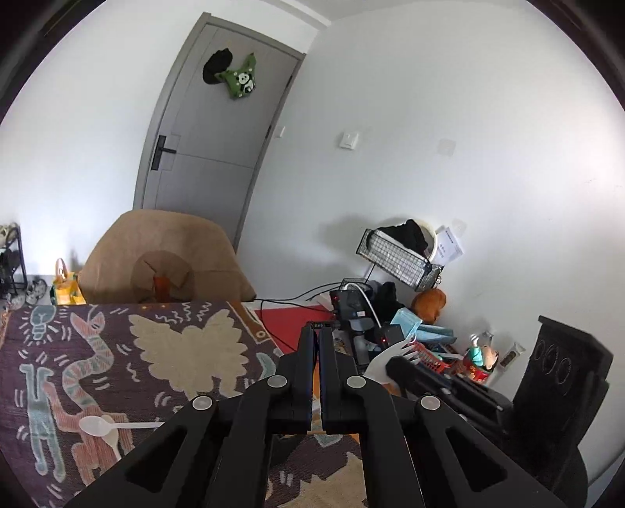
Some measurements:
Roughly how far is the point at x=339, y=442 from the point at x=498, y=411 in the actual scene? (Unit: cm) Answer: They're about 31.9 cm apart.
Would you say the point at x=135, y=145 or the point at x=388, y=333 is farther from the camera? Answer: the point at x=135, y=145
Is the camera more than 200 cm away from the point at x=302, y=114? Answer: No.
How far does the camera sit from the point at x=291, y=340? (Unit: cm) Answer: 59.5 cm from the camera.
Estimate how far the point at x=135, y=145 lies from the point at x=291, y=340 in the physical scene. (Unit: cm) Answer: About 149.6 cm.
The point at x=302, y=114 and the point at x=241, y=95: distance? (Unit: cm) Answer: Just about 43.3 cm.
